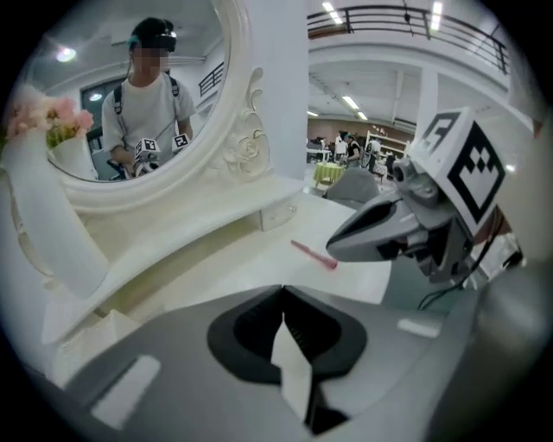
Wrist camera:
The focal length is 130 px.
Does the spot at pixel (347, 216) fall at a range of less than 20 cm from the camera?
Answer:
no
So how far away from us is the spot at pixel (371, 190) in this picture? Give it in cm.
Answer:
The spot at pixel (371, 190) has a depth from the camera of 93.1 cm.
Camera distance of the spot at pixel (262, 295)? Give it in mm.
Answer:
In camera coordinates, the spot at pixel (262, 295) has a depth of 82 mm.
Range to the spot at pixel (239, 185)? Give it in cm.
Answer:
The spot at pixel (239, 185) lies at roughly 35.6 cm from the camera.
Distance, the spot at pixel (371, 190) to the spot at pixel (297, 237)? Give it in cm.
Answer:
The distance from the spot at pixel (371, 190) to the spot at pixel (297, 237) is 98.8 cm.
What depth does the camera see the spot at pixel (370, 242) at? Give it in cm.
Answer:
The distance between the lens and the spot at pixel (370, 242) is 10.6 cm.
